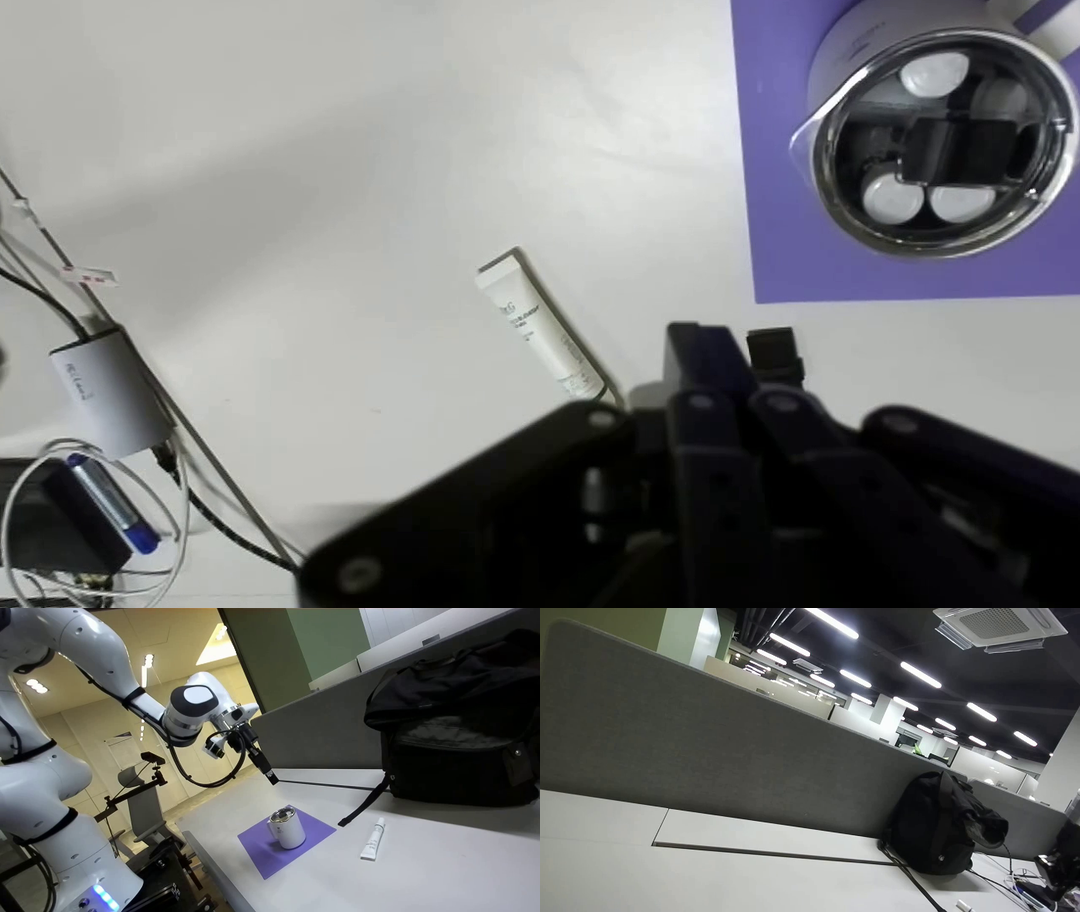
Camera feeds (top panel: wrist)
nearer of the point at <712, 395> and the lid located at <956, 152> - the point at <712, 395>
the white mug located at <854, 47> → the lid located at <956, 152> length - 5.3 cm
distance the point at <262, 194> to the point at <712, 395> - 41.3 cm
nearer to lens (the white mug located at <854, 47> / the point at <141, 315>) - the white mug located at <854, 47>
